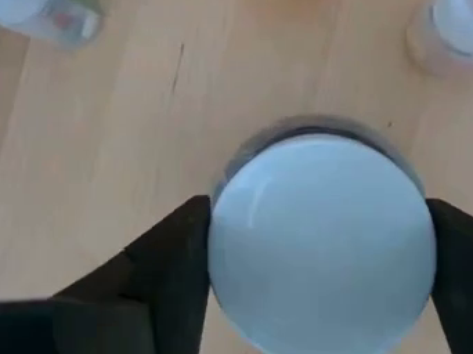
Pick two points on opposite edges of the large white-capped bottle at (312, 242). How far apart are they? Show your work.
Actual span ≈ 4.6 cm
Edge pixels: (209, 242), (436, 242)
Span in pixels = 436 − 209 = 227 px
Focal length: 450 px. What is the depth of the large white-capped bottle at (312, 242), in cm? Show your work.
Depth = focal length × actual span / span in pixels = 450 × 4.6 / 227 = 9.1 cm
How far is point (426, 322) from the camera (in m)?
0.21
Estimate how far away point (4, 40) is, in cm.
21.8
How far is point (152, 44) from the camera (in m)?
0.21
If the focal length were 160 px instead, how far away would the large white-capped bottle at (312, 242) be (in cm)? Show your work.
Depth = focal length × actual span / span in pixels = 160 × 4.6 / 227 = 3.2 cm
